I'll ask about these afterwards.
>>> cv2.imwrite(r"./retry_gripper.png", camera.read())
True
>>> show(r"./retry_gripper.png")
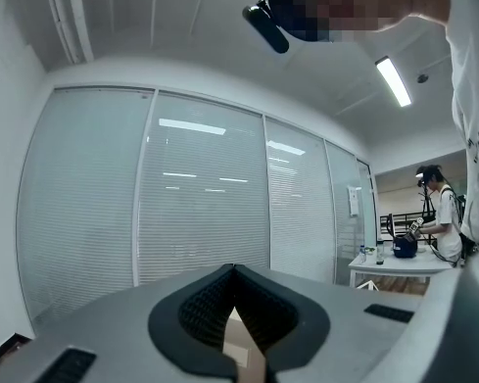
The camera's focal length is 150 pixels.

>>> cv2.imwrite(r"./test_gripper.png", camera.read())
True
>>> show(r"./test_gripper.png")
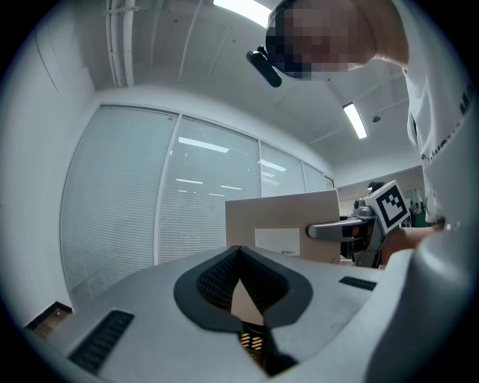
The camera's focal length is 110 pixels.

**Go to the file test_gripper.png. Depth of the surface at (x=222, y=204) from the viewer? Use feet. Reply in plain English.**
The camera sees the surface at (x=222, y=204) at a depth of 3.9 feet.

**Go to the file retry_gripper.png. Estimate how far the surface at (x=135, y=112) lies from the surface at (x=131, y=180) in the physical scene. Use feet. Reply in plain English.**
From the surface at (x=131, y=180) to the surface at (x=135, y=112) it is 1.9 feet.

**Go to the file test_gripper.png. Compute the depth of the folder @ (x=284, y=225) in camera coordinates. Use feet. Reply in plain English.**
Along the camera's viewing axis, the folder @ (x=284, y=225) is 0.7 feet out.

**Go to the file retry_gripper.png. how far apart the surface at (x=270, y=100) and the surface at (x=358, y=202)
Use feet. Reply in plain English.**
The distance from the surface at (x=270, y=100) to the surface at (x=358, y=202) is 8.0 feet.

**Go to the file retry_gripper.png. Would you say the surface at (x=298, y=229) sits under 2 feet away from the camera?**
No.

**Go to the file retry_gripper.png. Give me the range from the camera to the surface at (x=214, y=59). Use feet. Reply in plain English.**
The depth of the surface at (x=214, y=59) is 4.8 feet.

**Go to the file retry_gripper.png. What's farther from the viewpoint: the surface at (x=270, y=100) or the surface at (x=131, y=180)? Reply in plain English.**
Checking the surface at (x=270, y=100) against the surface at (x=131, y=180), the farther from the camera turns out to be the surface at (x=270, y=100).

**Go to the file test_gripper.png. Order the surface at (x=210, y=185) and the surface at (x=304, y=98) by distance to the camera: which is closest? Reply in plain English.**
For the surface at (x=210, y=185) versus the surface at (x=304, y=98), closer to the camera is the surface at (x=210, y=185).

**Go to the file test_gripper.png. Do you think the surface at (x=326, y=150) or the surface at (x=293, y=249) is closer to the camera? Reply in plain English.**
Weighing the surface at (x=326, y=150) against the surface at (x=293, y=249) for camera distance, the nearer is the surface at (x=293, y=249).

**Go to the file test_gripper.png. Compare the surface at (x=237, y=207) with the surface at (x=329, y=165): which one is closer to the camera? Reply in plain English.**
Out of the surface at (x=237, y=207) and the surface at (x=329, y=165), closest to the camera is the surface at (x=237, y=207).

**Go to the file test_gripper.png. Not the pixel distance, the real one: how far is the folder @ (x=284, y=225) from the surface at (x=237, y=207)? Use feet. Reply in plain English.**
The direct distance between the folder @ (x=284, y=225) and the surface at (x=237, y=207) works out to 0.3 feet.

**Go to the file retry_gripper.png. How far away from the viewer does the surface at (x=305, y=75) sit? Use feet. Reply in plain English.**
The depth of the surface at (x=305, y=75) is 7.3 feet.

